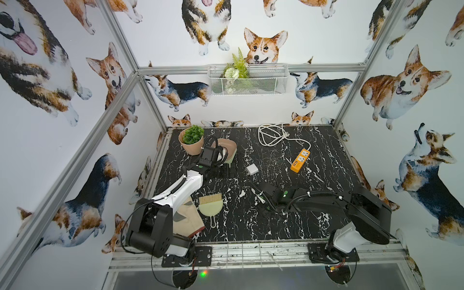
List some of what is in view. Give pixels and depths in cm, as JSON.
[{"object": "aluminium frame post", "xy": [393, 6], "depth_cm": 75.9}, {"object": "artificial fern with flower", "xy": [236, 71], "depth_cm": 83.2}, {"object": "terracotta pot with plant", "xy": [191, 139], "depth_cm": 102.1}]
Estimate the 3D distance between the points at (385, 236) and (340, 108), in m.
0.91
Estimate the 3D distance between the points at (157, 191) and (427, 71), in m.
1.28
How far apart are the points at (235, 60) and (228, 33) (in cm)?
14.1
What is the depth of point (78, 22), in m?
0.63
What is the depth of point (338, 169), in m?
1.02
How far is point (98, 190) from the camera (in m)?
0.69
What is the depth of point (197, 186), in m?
0.60
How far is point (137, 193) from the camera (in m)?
0.95
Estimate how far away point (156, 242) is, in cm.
42.8
